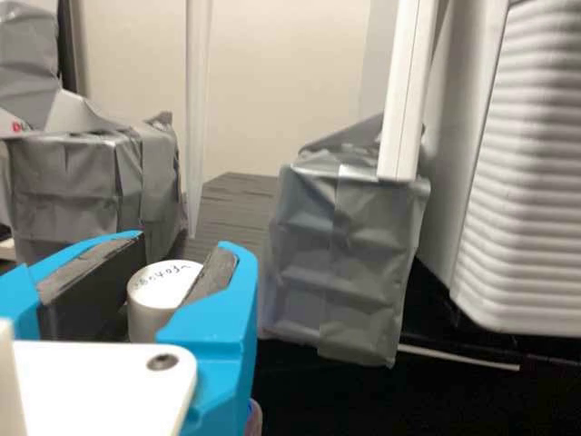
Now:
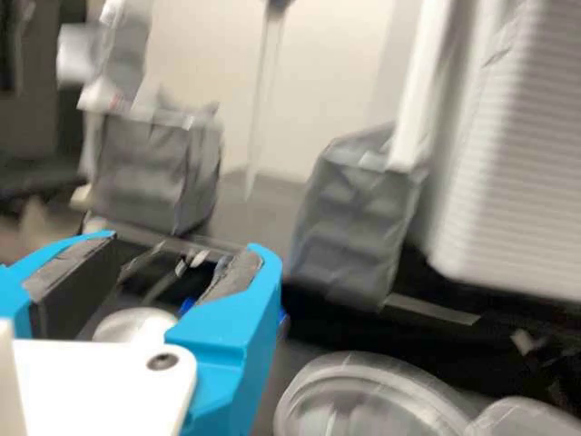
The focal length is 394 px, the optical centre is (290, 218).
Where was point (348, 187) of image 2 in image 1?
[328, 207]
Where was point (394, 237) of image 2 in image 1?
[398, 273]
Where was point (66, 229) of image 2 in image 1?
out of view
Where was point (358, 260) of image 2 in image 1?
[352, 305]
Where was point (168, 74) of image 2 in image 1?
[138, 79]
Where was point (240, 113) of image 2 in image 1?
[220, 114]
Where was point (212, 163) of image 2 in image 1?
[165, 183]
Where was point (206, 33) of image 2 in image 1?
[173, 28]
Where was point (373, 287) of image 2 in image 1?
[378, 341]
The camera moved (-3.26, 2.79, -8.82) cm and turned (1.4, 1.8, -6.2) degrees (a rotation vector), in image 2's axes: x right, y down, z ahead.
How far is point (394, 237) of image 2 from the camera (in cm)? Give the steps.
Match in image 1: (398, 273)
Lens distortion: small
With the camera's turn undone = (398, 273) rotated by (-1.4, -1.8, 6.2) degrees = (378, 293)
Disparity in y = 293 - 237 = 56 px
Pixels from centre = 293 - 218 = 75 px
Depth = (focal length * move down - pixels from centre * move ahead) / disparity = (394 * 2.79 - 75 * (-8.82)) / 56 = (1099.26 - (-661.5)) / 56 = 1760.76 / 56 = 31.4 cm
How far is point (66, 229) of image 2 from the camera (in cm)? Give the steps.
Match in image 1: out of view, so can't triangulate
Estimated depth ≈ 42.2 cm
